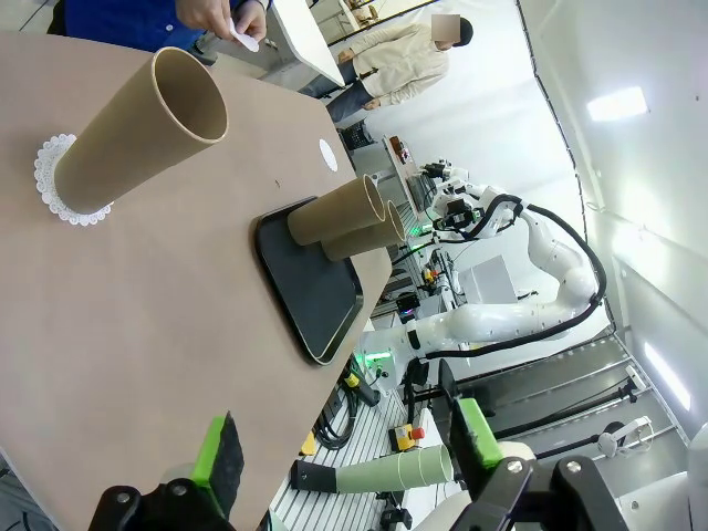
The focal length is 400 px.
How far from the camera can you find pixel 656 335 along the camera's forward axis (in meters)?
2.963

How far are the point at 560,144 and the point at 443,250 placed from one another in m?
1.460

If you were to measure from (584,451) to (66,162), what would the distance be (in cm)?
365.1

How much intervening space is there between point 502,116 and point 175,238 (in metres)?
3.239

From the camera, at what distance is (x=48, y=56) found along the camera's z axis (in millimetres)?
292

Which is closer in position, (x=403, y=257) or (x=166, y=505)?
(x=166, y=505)

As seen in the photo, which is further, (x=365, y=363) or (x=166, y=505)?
(x=365, y=363)

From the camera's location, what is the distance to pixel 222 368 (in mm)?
433

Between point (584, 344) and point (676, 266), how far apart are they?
1724mm

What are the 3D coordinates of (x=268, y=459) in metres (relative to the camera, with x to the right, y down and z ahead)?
(-0.096, 0.226, 0.444)

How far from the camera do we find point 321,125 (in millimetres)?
1096

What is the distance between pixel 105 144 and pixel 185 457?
0.286 metres

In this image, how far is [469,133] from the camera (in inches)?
122.60

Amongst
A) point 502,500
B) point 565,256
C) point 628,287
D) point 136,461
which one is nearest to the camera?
point 502,500

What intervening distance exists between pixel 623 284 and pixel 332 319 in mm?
4055

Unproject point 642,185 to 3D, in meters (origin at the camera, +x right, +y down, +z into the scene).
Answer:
(2.381, -0.708, 2.583)

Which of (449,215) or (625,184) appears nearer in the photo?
(449,215)

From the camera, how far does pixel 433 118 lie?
308.8cm

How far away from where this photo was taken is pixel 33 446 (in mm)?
204

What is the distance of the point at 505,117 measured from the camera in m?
3.017

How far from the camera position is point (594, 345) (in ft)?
12.363

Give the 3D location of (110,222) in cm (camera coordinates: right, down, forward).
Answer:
(-23.2, -4.9, 34.3)

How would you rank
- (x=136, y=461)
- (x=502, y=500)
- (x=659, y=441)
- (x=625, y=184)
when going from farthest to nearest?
(x=625, y=184)
(x=659, y=441)
(x=136, y=461)
(x=502, y=500)
